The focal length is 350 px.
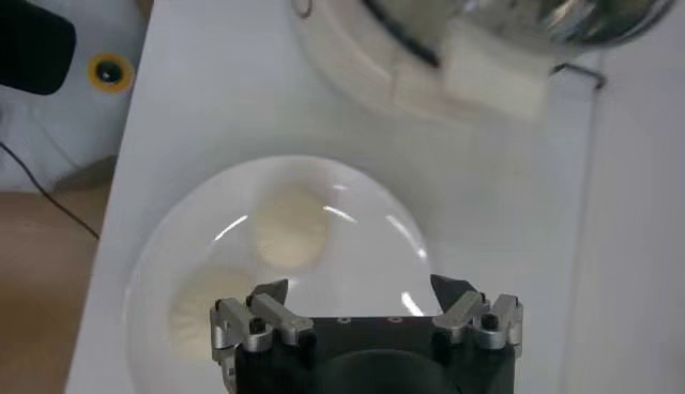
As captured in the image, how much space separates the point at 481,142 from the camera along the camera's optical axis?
457 millimetres

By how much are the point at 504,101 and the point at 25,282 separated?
1.165 metres

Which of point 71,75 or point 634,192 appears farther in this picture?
point 71,75

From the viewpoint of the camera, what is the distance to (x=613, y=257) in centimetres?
46.6

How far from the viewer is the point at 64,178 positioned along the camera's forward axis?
0.777 m

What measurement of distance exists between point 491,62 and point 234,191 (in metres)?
0.245

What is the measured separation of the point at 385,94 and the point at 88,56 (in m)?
0.734

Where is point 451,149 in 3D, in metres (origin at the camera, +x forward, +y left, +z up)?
(0.442, -0.133, 0.068)

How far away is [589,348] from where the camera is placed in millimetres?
472

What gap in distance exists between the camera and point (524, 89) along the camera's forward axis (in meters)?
0.233

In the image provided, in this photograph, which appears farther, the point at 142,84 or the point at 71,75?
the point at 71,75

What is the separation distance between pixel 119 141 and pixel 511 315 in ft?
2.923

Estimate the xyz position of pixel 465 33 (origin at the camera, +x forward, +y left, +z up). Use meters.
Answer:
(0.214, -0.073, 0.103)

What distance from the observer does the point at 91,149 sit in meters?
0.774

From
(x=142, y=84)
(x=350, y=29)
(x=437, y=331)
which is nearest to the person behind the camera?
(x=437, y=331)

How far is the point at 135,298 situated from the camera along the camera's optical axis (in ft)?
1.012

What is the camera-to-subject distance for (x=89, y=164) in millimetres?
787
